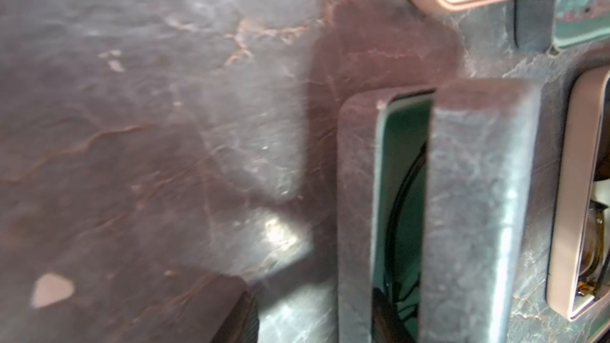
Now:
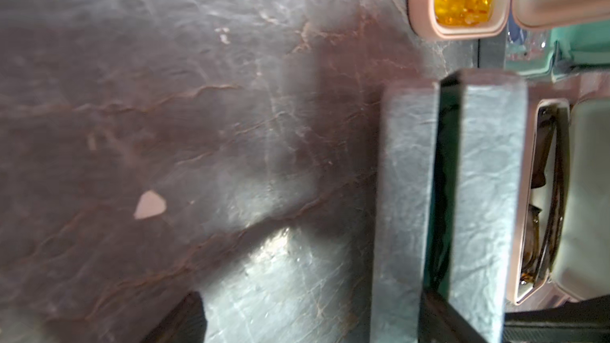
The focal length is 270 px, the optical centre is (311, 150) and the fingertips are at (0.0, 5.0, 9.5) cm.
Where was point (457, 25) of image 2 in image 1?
out of view
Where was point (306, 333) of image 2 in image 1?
out of view
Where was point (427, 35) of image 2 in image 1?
[431, 7]
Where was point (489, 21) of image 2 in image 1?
out of view
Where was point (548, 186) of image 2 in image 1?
out of view
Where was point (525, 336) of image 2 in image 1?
out of view
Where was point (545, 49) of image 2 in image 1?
out of view
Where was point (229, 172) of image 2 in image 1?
[156, 233]
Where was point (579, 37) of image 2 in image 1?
out of view
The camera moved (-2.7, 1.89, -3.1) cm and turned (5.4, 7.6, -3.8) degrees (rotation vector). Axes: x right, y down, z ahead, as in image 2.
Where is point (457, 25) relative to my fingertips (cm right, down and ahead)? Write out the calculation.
In image 1: out of view, so can't triangulate
Depth ≈ 14.3 cm
Right of the camera ≈ 7.7 cm
Down from the camera ≈ -6.2 cm
From the fingertips = (right, down, depth) − fingertips = (7.7, -6.2, 14.3) − (0.0, 5.0, 9.5) = (7.7, -11.2, 4.8) cm
Between the fingers? no
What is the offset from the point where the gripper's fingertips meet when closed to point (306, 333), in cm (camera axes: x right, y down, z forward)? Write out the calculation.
In image 1: out of view, so can't triangulate
Depth ≈ 13.2 cm
Right of the camera ≈ -0.2 cm
Down from the camera ≈ 8.4 cm
From the fingertips = (right, down, depth) − fingertips = (-0.2, 8.4, 13.2) − (0.0, 5.0, 9.5) = (-0.2, 3.4, 3.7) cm
Between the fingers? no
